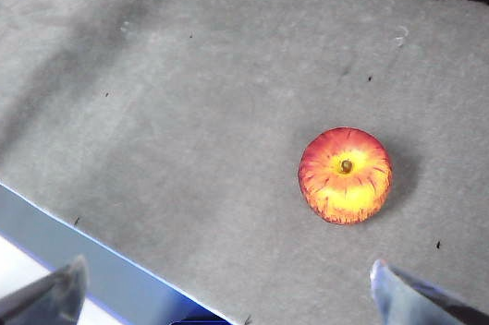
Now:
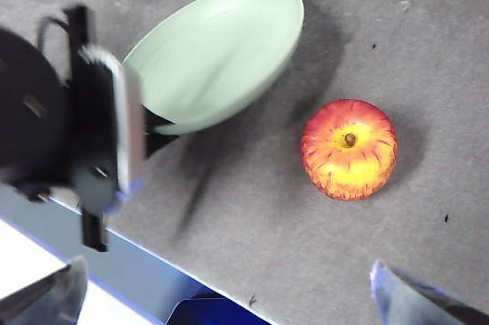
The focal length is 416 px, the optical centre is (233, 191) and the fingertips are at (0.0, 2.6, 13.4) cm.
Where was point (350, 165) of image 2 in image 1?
[347, 191]
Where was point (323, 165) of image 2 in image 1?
[321, 190]
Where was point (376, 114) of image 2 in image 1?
[372, 142]
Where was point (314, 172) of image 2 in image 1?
[312, 196]
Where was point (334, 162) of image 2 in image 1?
[331, 187]
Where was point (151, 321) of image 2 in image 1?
out of view
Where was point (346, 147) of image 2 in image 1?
[343, 173]
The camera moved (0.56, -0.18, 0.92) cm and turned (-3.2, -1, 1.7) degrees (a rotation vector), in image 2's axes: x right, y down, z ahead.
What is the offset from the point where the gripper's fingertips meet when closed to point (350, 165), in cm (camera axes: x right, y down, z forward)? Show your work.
Same point in image 1: (347, 191)
Lens distortion: small
Without the rotation = (347, 191) rotated by (3.2, 1, -1.7) degrees = (355, 164)
Parallax in x = 355 - 350 = 5 px, too small to triangulate
Estimated depth ≈ 28.4 cm
Right of the camera = (x - centre x) × depth / focal length = (350 - 233) × 28.4 / 416 = 8.0 cm
Down from the camera = (y - centre y) × depth / focal length = (165 - 191) × 28.4 / 416 = -1.8 cm
Offset = (right, down, depth) - fingertips = (8.0, -1.8, 28.4) - (0.0, 2.6, 13.4) = (8.0, -4.4, 15.0) cm
Between the fingers? no
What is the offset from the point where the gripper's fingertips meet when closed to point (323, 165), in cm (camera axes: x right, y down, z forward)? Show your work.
Same point in image 1: (321, 190)
Lens distortion: small
Without the rotation = (321, 190) rotated by (3.2, 1, -1.7) degrees = (328, 164)
Parallax in x = 328 - 323 = 5 px, too small to triangulate
Estimated depth ≈ 29.1 cm
Right of the camera = (x - centre x) × depth / focal length = (323 - 233) × 29.1 / 416 = 6.3 cm
Down from the camera = (y - centre y) × depth / focal length = (165 - 191) × 29.1 / 416 = -1.8 cm
Offset = (right, down, depth) - fingertips = (6.3, -1.8, 29.1) - (0.0, 2.6, 13.4) = (6.3, -4.4, 15.7) cm
Between the fingers? no
